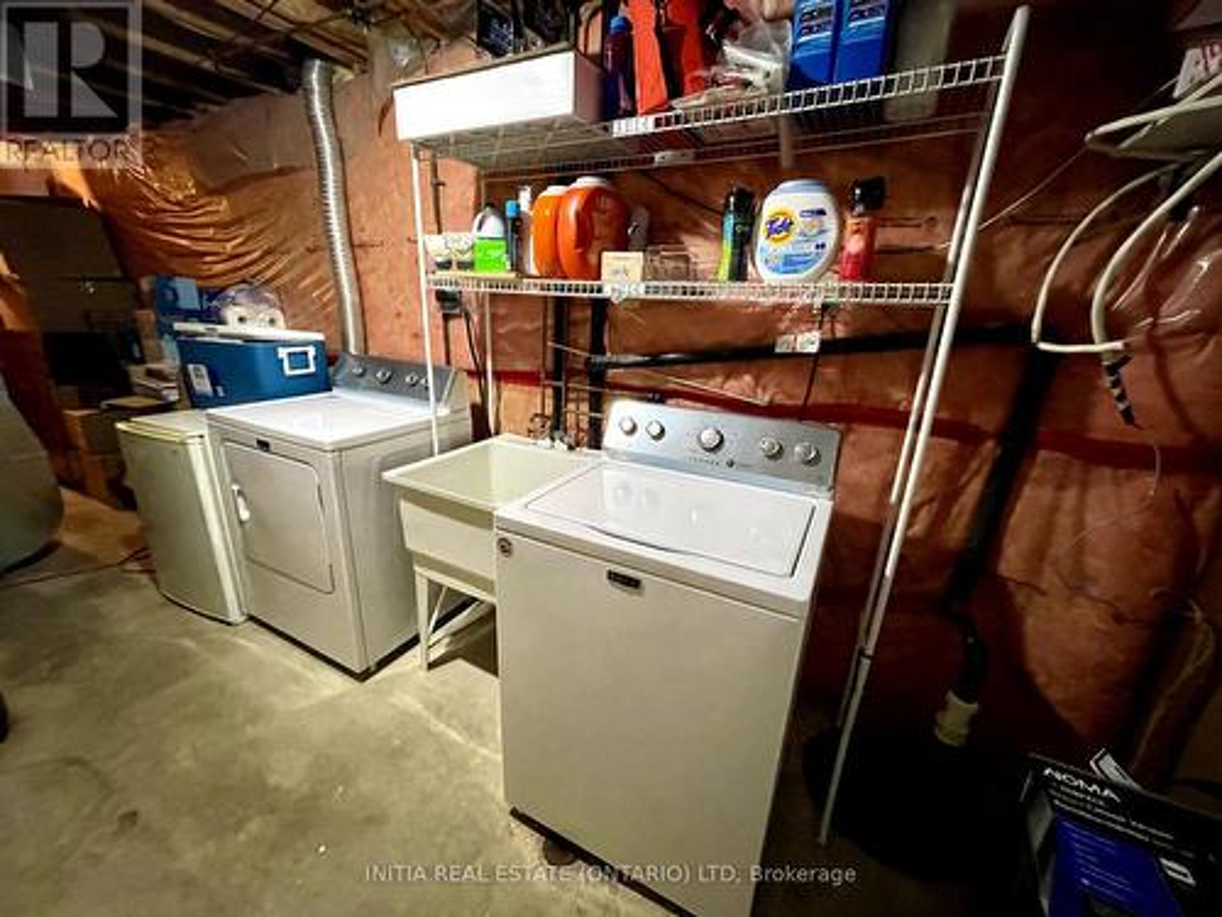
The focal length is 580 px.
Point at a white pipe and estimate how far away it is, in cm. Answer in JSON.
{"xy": [910, 434], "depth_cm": 135.2}
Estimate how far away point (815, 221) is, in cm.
124.2
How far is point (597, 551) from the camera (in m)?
1.142
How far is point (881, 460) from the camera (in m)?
1.606
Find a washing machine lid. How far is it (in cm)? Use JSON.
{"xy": [685, 514], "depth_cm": 129.1}
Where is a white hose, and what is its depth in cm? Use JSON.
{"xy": [1061, 257], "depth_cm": 123.3}
